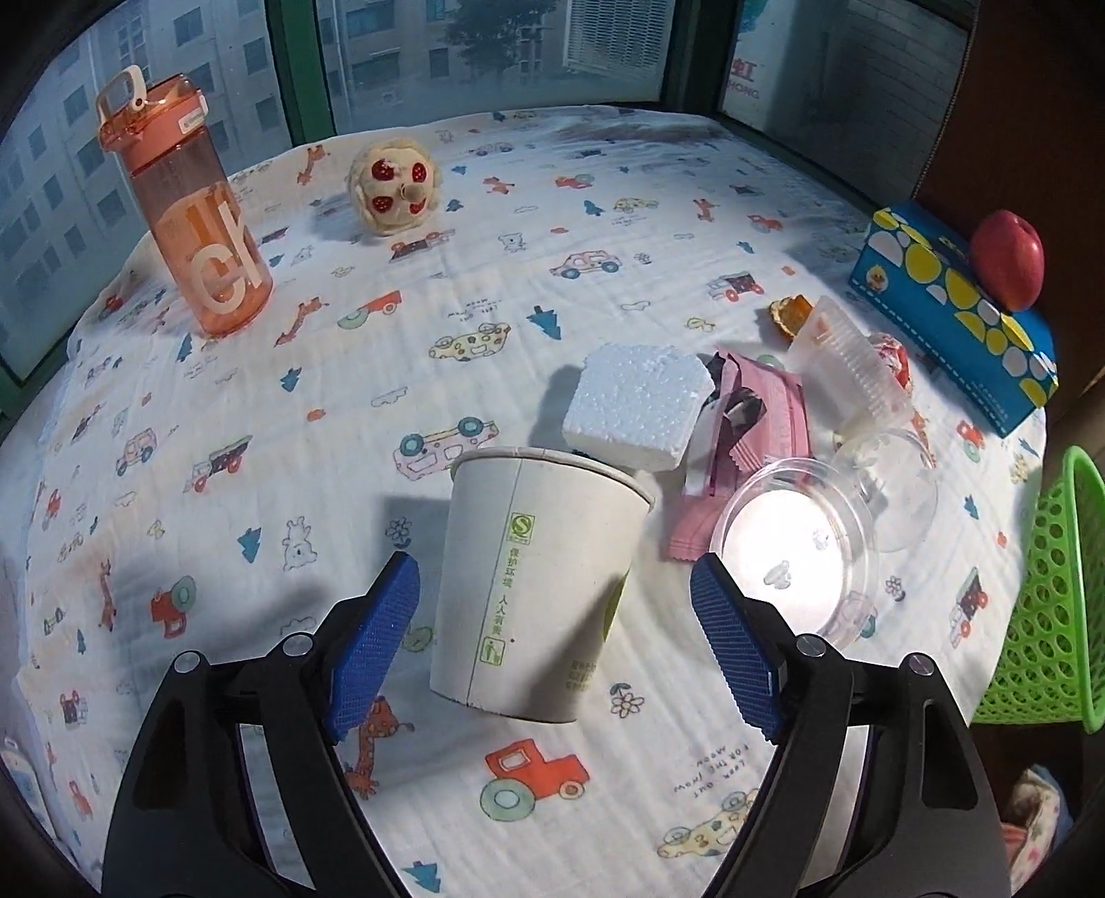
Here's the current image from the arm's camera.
Question: Say the soft printed cloth @ (228, 488) is blown leftward. Does it drift toward the middle or the edge of the image? Format: JSON
Answer: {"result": "the edge"}

Question: Suppose a cable pulls the white foam block @ (639, 400) and the white paper cup toward the lens at the same speed. Does the white paper cup arrive first? Format: JSON
Answer: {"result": "yes"}

